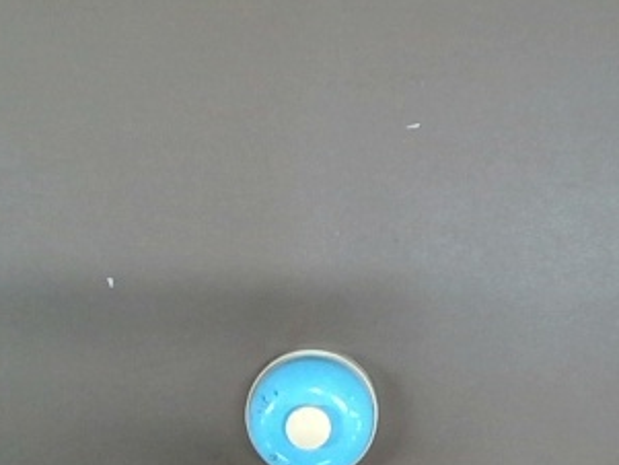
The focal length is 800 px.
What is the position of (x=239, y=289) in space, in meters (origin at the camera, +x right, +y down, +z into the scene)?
(-0.033, 0.029, 0.399)

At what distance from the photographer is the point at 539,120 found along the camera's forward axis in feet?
1.260

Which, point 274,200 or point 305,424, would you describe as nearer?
point 305,424

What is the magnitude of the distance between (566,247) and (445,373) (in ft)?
0.281

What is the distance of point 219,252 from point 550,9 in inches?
7.84

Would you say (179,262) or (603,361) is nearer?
(603,361)

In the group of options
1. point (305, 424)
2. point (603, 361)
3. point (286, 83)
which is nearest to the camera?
point (305, 424)

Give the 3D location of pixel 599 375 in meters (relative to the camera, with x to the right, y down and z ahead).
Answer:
(0.143, 0.070, 0.374)

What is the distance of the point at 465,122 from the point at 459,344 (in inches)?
4.26

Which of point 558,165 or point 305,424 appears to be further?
point 558,165

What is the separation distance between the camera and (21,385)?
1.345 feet

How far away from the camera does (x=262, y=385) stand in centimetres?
36.9

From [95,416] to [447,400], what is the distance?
175 millimetres

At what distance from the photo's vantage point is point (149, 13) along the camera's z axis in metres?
0.411

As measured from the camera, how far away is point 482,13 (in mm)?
390

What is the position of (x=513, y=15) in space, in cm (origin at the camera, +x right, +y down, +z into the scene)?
(9.9, -10.4, 38.8)

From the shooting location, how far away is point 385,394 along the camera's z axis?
0.387m

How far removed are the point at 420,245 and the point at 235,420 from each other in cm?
12.6

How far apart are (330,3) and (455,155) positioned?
95 mm

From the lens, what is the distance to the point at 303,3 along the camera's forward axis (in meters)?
0.401

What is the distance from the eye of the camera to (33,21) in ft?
1.370

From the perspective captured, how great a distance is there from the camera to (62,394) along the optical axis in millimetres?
407

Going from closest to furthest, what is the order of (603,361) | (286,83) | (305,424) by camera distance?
(305,424) → (603,361) → (286,83)
